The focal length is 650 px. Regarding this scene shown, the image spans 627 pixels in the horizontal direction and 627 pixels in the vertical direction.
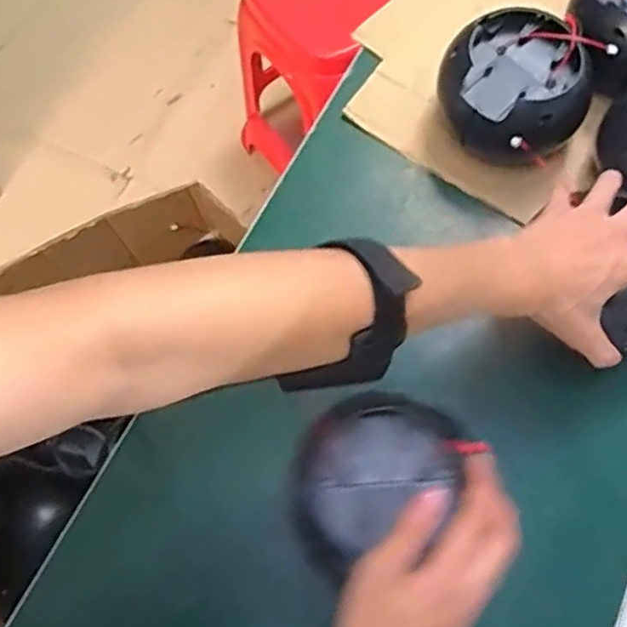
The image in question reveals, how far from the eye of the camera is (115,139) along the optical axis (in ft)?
5.023

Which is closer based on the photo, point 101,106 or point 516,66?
point 516,66

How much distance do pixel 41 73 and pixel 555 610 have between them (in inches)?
63.53

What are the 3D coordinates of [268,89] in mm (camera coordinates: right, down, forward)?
(-97, -504, 1456)

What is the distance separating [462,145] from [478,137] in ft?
0.127

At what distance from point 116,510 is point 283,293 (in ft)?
0.978

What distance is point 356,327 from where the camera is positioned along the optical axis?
13.03 inches

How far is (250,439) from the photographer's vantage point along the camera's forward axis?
1.714ft

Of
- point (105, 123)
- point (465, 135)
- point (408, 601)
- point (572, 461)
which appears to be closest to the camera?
point (408, 601)

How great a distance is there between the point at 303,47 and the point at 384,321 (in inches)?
36.20

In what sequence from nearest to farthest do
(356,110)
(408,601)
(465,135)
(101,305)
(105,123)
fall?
(101,305) < (408,601) < (465,135) < (356,110) < (105,123)

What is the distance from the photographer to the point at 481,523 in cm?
41.4

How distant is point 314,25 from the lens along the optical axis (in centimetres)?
110.8

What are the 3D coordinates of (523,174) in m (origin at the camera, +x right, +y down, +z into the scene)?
(0.194, -0.128, 0.576)

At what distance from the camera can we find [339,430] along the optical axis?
0.451 meters

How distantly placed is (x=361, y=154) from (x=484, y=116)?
0.131m

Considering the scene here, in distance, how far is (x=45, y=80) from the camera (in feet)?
5.245

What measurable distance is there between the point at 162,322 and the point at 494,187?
404 millimetres

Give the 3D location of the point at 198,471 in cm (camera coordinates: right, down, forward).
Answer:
(-8.8, 12.3, 52.0)

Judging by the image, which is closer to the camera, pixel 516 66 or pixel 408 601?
pixel 408 601

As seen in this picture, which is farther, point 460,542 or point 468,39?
point 468,39

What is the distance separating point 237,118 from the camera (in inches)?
64.54

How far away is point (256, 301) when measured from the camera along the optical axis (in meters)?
0.296
